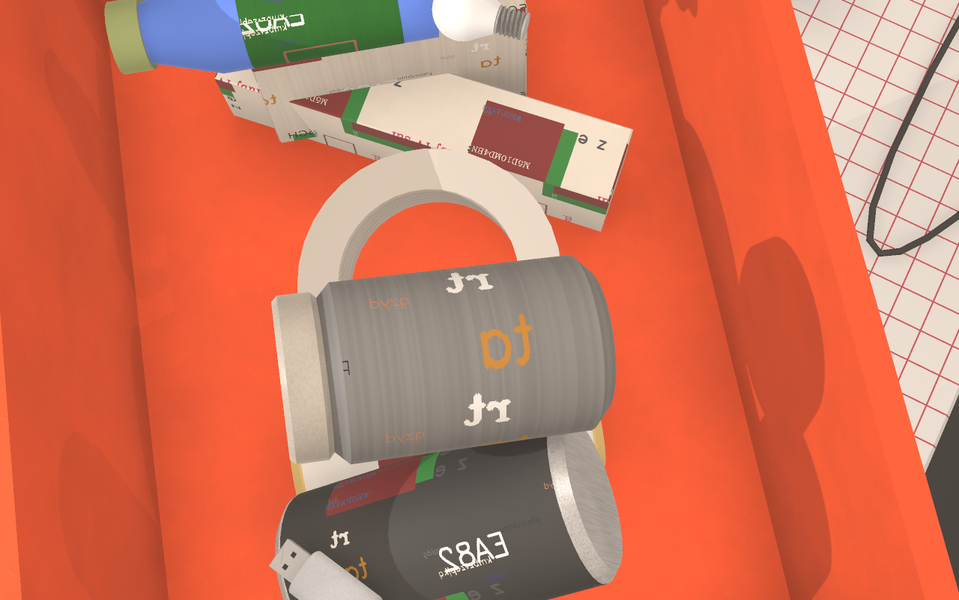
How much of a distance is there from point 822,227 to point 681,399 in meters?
0.171

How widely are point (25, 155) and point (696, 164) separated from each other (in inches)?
11.75

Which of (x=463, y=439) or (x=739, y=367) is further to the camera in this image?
(x=739, y=367)

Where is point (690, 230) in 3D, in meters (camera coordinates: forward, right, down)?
(0.562, 0.104, -0.034)

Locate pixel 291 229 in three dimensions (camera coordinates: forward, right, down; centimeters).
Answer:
(56.5, -9.3, -3.5)

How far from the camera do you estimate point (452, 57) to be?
52.7 cm

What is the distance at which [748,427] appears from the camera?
537 millimetres

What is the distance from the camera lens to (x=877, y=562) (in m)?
0.392

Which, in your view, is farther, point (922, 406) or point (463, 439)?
point (922, 406)

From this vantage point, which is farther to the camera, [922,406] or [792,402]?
[922,406]

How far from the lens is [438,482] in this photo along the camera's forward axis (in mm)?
420

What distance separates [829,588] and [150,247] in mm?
351

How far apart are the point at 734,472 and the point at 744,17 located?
0.213 metres

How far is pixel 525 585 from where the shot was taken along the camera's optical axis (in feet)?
1.346

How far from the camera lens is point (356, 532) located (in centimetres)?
42.4

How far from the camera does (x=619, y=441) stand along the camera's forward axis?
0.536 meters

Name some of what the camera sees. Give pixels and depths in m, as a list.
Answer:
- bulb [478, 19]: 0.452 m
- bottle [256, 31]: 0.461 m

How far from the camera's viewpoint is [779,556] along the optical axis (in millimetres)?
521
